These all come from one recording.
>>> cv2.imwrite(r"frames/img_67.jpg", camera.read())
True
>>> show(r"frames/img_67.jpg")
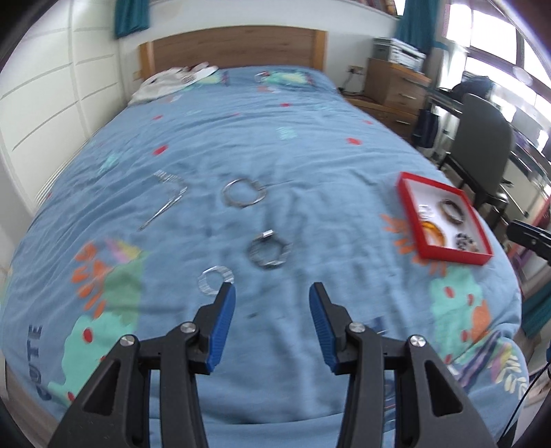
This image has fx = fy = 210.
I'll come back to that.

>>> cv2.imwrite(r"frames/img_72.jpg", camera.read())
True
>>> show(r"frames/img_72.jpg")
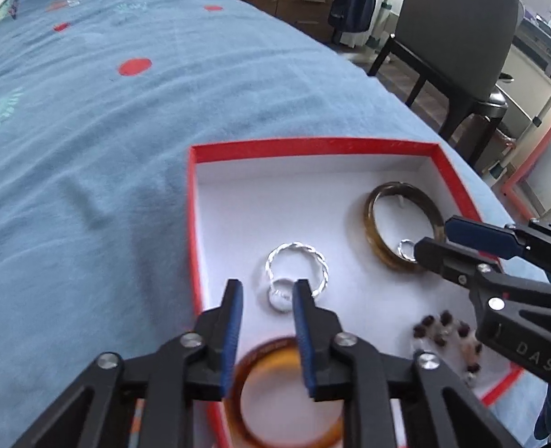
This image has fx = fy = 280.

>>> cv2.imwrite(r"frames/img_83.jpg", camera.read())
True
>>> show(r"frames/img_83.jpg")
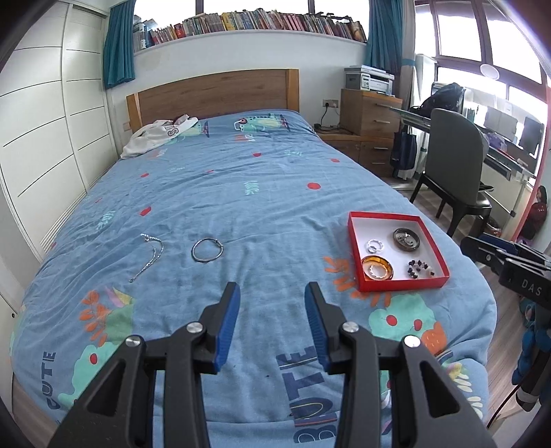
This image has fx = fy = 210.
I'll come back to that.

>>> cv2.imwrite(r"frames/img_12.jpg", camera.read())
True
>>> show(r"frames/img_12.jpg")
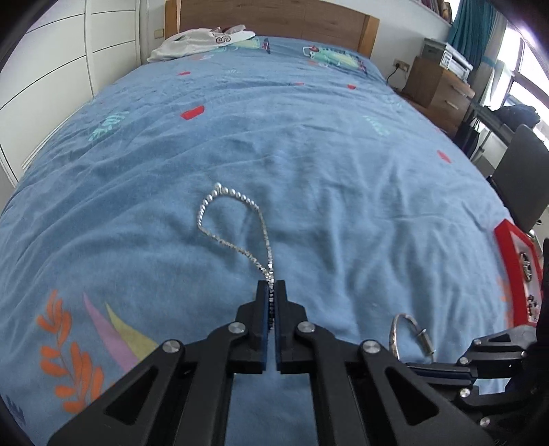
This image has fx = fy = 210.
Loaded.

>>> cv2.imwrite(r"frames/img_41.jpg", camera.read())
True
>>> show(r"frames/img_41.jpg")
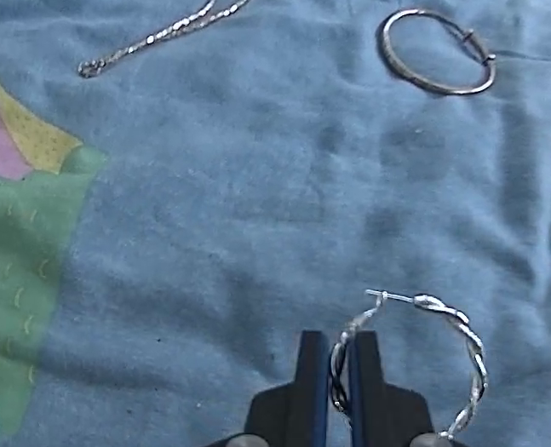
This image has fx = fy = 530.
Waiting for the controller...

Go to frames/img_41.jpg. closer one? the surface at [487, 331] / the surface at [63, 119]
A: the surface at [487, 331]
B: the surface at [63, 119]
A
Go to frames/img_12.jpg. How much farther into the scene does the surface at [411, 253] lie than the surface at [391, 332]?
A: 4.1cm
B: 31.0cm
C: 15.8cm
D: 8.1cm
A
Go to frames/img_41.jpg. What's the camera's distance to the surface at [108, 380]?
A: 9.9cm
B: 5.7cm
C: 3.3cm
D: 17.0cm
D
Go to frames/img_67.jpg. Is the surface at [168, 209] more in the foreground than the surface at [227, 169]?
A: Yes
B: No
A
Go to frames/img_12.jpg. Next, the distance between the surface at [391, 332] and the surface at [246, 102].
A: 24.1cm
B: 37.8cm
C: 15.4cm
B
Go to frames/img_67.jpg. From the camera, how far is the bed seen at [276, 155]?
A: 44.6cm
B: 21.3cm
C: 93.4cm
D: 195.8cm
A
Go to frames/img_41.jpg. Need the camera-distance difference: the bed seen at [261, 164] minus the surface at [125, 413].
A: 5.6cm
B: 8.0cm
A
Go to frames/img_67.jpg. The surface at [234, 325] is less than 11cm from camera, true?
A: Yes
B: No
B
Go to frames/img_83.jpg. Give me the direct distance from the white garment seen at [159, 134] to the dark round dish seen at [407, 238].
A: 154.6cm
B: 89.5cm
A
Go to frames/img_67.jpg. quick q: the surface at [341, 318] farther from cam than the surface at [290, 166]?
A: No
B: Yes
A
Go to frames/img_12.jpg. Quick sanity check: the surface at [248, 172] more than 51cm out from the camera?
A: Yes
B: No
B
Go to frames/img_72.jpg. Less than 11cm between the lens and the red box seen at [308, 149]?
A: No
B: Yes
A
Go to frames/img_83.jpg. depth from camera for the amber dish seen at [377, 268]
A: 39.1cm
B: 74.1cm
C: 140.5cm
A
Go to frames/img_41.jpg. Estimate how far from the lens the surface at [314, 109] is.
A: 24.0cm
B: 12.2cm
A
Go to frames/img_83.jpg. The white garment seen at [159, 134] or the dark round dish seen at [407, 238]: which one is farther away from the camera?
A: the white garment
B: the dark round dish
A
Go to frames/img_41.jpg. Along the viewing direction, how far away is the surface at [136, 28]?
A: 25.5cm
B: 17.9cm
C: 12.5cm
A
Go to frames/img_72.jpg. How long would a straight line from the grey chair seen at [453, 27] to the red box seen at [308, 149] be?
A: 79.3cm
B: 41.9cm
A
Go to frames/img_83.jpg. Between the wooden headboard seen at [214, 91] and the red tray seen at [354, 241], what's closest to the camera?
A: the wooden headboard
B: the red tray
B
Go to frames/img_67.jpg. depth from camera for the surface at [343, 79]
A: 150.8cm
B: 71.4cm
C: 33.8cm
A
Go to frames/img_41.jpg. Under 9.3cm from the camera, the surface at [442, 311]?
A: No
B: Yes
A
